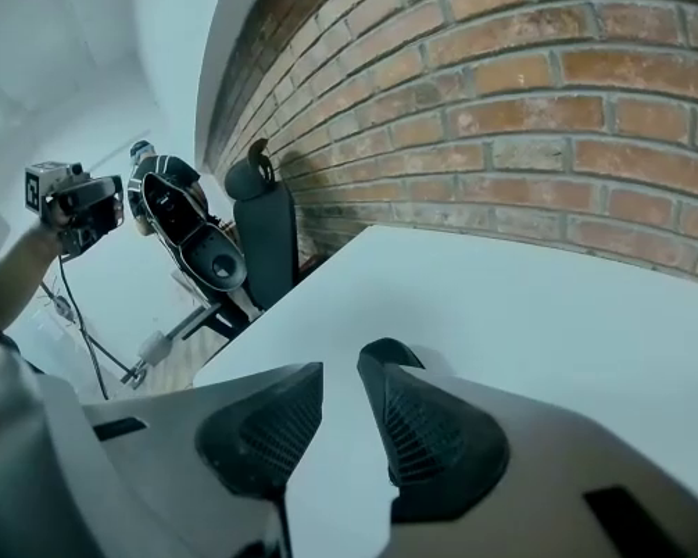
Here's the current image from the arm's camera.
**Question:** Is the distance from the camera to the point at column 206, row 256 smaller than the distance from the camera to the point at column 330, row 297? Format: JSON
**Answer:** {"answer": false}

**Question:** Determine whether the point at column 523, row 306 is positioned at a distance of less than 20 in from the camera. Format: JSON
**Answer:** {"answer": true}

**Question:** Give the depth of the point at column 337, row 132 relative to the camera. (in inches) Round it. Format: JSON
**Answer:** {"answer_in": 18}

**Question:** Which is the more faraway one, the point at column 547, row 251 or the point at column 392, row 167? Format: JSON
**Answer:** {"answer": "point at column 392, row 167"}

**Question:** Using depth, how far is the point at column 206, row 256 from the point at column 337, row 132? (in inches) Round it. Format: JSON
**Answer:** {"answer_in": 49}

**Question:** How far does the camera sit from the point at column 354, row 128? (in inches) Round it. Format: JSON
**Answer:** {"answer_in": 16}

